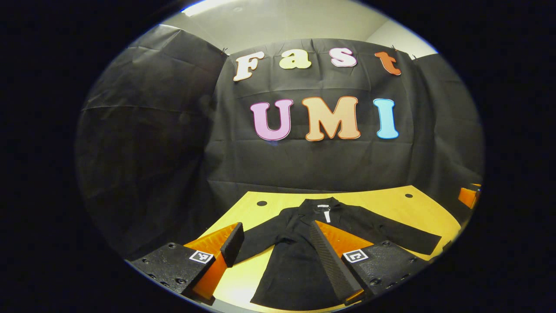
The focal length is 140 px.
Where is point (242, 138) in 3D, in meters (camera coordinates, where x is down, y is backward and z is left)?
(-0.149, -0.922, 0.245)

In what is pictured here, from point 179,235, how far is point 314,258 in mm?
776

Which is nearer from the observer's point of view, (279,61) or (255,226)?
(255,226)

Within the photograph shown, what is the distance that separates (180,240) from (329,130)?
1.181 meters

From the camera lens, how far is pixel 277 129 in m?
0.851

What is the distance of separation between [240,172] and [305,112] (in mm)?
630

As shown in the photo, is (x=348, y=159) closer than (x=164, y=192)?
No

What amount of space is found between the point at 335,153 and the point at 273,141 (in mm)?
387

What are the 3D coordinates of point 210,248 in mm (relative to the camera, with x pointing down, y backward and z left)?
(80, -75, 52)

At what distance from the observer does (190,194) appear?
747 millimetres

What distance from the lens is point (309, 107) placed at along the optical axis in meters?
0.750

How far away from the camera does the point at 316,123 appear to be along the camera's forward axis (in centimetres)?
75.6

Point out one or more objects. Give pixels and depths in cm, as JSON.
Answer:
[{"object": "garment", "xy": [295, 260], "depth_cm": 25.9}]

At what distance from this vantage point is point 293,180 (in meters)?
0.864

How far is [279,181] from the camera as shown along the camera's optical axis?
2.926 feet

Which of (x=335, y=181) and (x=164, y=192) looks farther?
(x=335, y=181)

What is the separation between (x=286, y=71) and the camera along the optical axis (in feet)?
2.476

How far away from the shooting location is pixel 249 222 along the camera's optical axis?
0.463 metres
